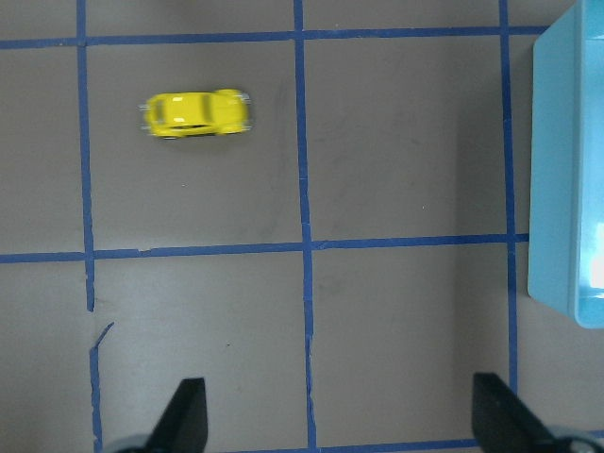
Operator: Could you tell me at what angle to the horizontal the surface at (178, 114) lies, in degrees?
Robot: approx. 3°
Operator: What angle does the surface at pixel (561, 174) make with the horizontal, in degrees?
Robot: approx. 87°
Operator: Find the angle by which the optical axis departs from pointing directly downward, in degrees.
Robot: approx. 2°
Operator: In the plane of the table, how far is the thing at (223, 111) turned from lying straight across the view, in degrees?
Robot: approx. 7°
